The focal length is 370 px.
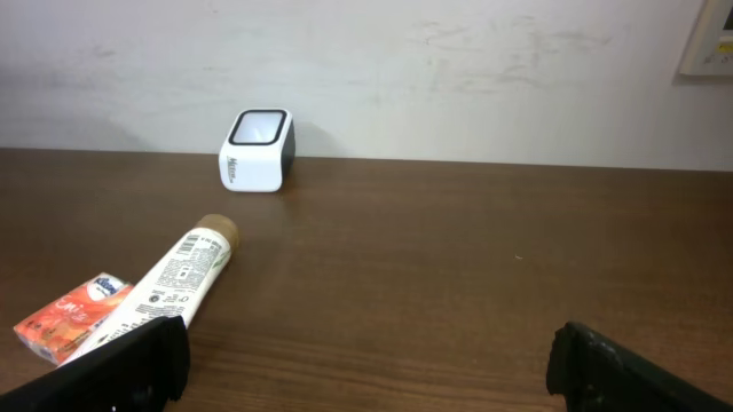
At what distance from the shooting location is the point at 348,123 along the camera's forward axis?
60.4cm

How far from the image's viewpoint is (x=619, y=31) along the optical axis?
18.74 inches

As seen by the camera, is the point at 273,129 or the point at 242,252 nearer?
the point at 242,252

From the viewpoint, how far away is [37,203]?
528 mm

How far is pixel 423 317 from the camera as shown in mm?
321

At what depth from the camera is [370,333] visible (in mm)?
308

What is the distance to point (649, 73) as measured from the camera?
494 mm

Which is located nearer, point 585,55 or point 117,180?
point 585,55

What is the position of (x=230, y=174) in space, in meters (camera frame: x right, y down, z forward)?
(-0.186, -0.042, 0.522)

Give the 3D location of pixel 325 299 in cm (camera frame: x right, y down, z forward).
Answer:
(-3.5, 8.8, 34.4)

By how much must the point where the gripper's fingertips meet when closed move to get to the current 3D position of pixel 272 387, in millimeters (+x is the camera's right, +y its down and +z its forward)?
(-66, 98, 173)

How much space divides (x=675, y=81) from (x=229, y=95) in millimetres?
650

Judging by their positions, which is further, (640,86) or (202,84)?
(202,84)

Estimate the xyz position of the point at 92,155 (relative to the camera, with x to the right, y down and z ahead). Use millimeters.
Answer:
(-504, -92, 685)

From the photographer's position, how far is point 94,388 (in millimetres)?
67

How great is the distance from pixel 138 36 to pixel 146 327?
0.66m

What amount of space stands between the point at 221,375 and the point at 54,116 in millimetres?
690

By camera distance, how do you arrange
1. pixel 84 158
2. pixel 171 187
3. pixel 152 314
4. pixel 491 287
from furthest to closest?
pixel 84 158 > pixel 171 187 > pixel 491 287 > pixel 152 314

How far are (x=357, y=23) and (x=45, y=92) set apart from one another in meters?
0.59

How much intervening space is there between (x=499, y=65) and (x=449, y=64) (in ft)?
0.23

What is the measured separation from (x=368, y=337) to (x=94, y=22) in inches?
25.73

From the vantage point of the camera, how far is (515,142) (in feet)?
1.89

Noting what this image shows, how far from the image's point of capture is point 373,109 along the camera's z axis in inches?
23.07

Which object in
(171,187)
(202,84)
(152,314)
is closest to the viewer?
(152,314)

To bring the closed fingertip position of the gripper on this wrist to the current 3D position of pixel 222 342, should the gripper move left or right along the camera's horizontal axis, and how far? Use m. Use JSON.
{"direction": "left", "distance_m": 0.115}

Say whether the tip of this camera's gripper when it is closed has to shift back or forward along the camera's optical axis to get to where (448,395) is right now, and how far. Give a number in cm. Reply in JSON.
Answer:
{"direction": "forward", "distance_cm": 16.4}

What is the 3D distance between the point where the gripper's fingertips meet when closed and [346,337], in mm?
225
